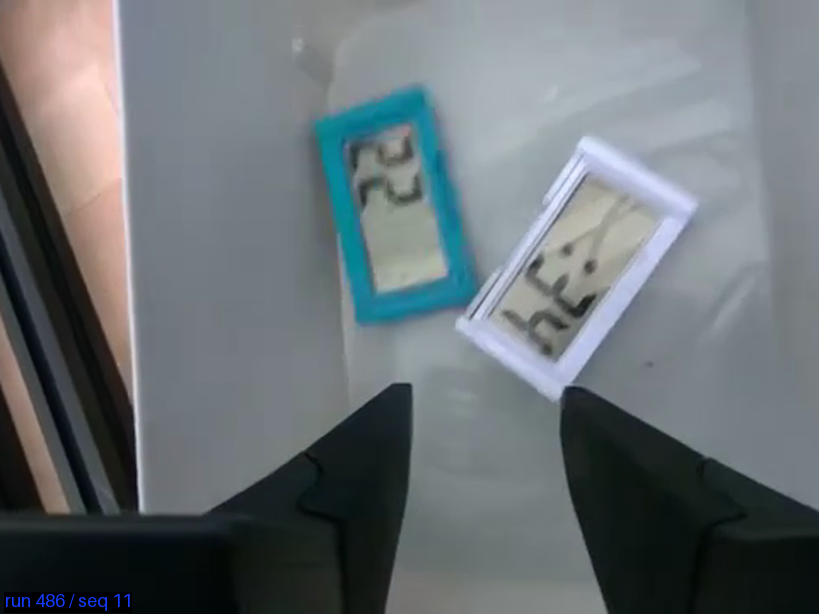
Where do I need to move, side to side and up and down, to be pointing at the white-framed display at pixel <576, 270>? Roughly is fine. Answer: 1 inch to the right / 1 inch up.
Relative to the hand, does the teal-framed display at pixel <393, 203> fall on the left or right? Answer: Left.
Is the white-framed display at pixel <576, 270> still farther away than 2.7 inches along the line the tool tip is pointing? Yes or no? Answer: No.
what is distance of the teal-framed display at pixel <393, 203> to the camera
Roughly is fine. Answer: 6 inches.
